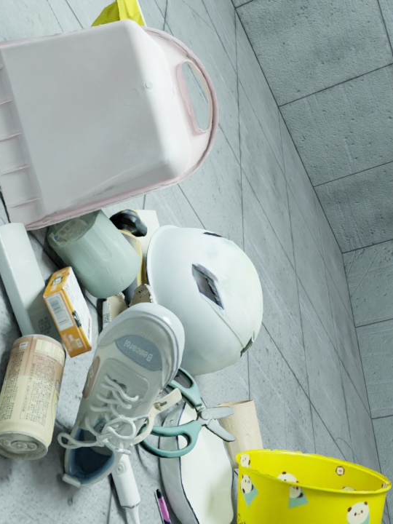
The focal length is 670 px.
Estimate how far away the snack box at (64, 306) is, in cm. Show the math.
Endpoints: (53, 272), (86, 352)
Physical size ≈ 9.8 cm
Size in pixels = √((86 − 53)² + (352 − 272)²) = 87 px
Distance = focal length × physical size ÷ size in pixels = 670 × 9.8 ÷ 87 = 75.5 cm
